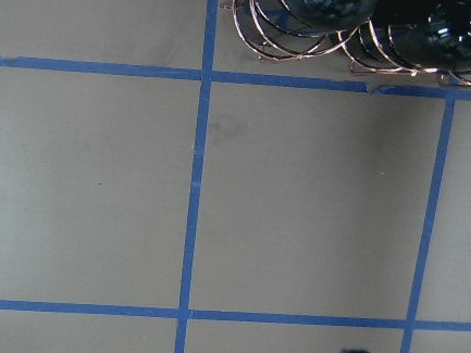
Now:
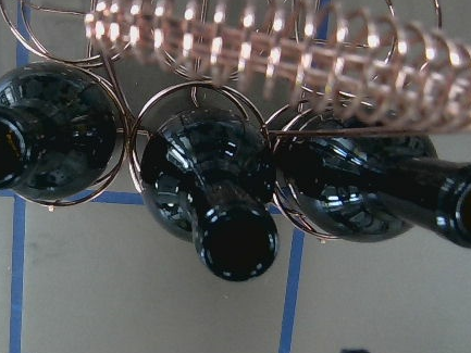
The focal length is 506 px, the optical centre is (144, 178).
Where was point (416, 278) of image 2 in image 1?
out of view
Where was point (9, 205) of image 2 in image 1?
[195, 89]
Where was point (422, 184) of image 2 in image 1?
out of view
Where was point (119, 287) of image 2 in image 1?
[289, 164]
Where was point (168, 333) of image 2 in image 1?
[329, 207]
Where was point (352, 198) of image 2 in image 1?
out of view
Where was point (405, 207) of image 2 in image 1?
out of view
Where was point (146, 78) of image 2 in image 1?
out of view
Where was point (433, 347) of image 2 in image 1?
out of view
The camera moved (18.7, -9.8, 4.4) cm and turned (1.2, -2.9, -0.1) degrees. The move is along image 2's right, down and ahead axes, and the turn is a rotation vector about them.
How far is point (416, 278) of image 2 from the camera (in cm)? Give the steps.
Same point in image 1: out of view, so can't triangulate
Estimated depth ≈ 43.6 cm
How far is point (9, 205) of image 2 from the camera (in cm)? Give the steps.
Same point in image 1: (195, 89)
Lens distortion: small
With the camera's turn undone = (195, 89) rotated by (-1.2, 2.9, 0.1) degrees = (221, 99)
Shift in x = 221 - 9 = 212 px
Pixels from centre = 221 - 144 = 77 px
Depth = (focal length · move right - pixels from centre · move ahead) / shift = (506 · 18.7 - 77 · 4.4) / 212 = (9462.2 - 338.8) / 212 = 9123.4 / 212 = 43.0 cm
